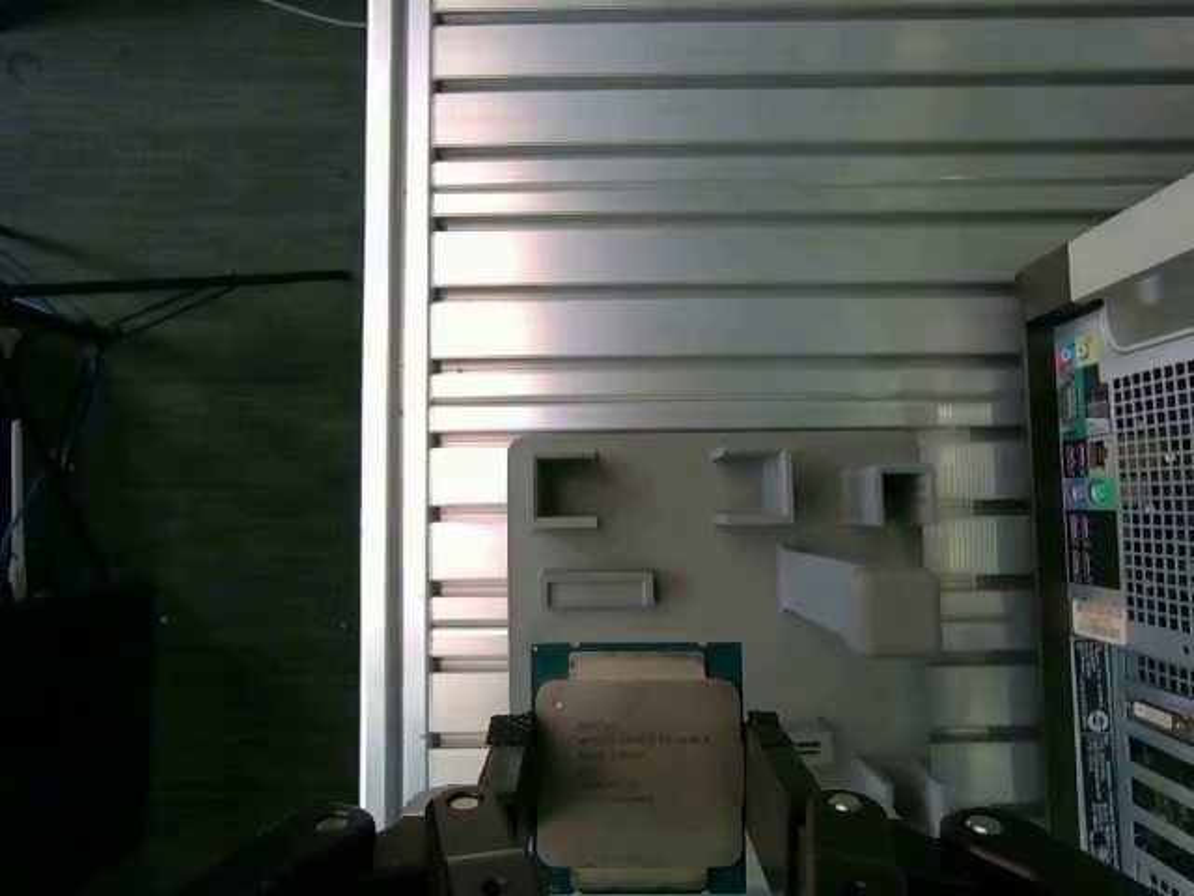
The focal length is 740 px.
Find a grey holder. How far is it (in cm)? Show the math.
Location: (885, 611)
Edges: (850, 648), (863, 565)
Size in pixels = √((863 − 850)² + (648 − 565)²) = 84 px
Real size ≈ 2.9 cm
Depth = focal length × real size / size in pixels = 740 × 2.9 / 84 = 25.5 cm
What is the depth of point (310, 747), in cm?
121.3
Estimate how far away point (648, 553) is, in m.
0.388
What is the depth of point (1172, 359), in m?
0.303
